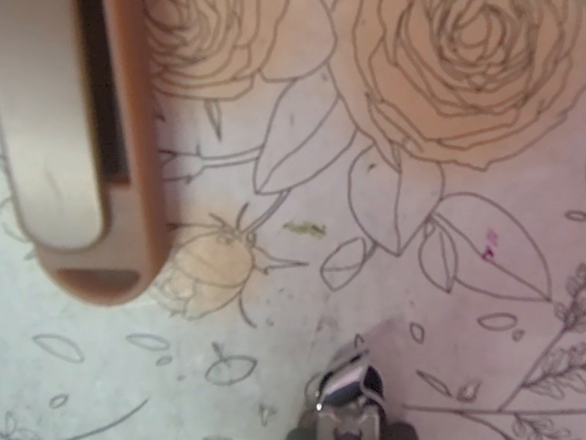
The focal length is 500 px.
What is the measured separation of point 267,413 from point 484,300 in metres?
0.046

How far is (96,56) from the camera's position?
69 millimetres

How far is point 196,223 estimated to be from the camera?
3.47 inches

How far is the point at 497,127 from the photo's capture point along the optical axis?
0.247ft

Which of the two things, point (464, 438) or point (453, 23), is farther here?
point (464, 438)

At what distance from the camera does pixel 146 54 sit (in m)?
0.075

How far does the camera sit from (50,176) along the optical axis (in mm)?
76

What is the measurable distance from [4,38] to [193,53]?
0.024m

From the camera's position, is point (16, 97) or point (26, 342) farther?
point (26, 342)

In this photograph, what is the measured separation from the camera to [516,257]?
8.4 cm

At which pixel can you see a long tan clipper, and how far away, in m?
(49, 43), 0.067 m

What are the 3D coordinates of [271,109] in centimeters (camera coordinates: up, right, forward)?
(1.6, -0.3, 7.8)

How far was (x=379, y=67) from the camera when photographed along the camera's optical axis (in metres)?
0.074

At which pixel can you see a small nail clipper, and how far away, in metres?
(349, 402), 0.092 metres

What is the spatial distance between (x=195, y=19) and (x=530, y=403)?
0.087 metres

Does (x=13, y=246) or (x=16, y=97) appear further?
(x=13, y=246)

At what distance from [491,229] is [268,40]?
0.046m

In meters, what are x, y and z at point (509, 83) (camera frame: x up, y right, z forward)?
(0.020, 0.033, 0.073)

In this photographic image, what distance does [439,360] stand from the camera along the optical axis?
0.305 ft
